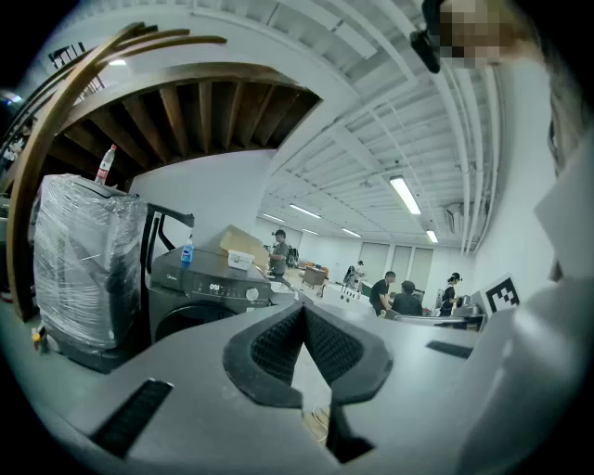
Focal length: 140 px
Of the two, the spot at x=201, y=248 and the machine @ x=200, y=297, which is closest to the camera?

machine @ x=200, y=297

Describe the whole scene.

A wide fisheye view shows a bright indoor workspace with white walls, an exposed white ceiling and strip lights. A wooden staircase rises at the upper left, above a plastic-wrapped object and a dark front-loading appliance with a control panel. Several people are in the background, and black gripper fingers fill the foreground.

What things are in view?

A wooden staircase, a plastic-wrapped object, bottles, a front-loading appliance, a white container, a cardboard box, people, ceiling lights, a black-and-white marker and gripper fingers.

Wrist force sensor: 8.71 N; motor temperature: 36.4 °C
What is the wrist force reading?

8.71 N

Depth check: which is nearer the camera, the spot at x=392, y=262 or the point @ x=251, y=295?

point @ x=251, y=295

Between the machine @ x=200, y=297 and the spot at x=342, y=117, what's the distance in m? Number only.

1.76

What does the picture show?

It shows a gripper's fisheye view of a workspace with a front-loading appliance, a wooden staircase and people in the background.

